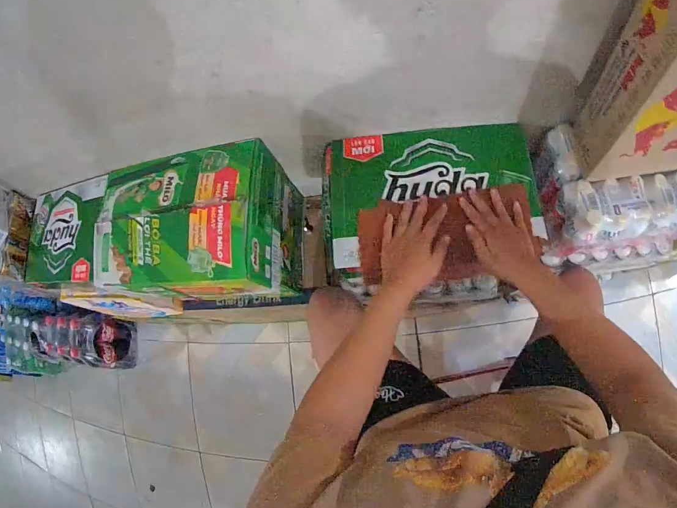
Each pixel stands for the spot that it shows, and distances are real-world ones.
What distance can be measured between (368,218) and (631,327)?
98.2 cm

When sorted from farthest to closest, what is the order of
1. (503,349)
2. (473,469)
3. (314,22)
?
(503,349) → (314,22) → (473,469)

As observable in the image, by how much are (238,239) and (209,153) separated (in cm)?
18.0

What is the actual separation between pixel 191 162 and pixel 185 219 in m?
0.112

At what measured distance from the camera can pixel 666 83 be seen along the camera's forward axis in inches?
10.75

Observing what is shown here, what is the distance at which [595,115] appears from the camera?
1.465 feet

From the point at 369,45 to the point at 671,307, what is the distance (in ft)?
3.965

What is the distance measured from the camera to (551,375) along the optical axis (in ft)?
1.497

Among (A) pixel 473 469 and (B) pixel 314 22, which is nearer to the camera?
(A) pixel 473 469

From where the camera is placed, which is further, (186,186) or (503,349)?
(503,349)

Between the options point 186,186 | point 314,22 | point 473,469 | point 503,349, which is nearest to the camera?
point 473,469

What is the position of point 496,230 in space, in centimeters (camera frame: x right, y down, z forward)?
(24.1, -3.5, 54.3)

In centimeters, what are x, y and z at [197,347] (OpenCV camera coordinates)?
(-50.8, 32.9, 123.8)

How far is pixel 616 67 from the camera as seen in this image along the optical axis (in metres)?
0.350

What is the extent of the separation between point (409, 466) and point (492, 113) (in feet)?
1.813

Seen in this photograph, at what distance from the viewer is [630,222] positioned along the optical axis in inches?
19.77

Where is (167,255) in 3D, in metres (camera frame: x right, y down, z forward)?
(-0.308, 0.008, 0.623)

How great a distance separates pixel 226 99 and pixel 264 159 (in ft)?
0.451

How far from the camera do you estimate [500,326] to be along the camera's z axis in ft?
3.414

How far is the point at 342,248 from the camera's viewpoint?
0.613m

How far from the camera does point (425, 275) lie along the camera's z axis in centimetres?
53.6

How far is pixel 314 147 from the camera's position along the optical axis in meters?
0.714

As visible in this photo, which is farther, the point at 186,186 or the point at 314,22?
the point at 186,186
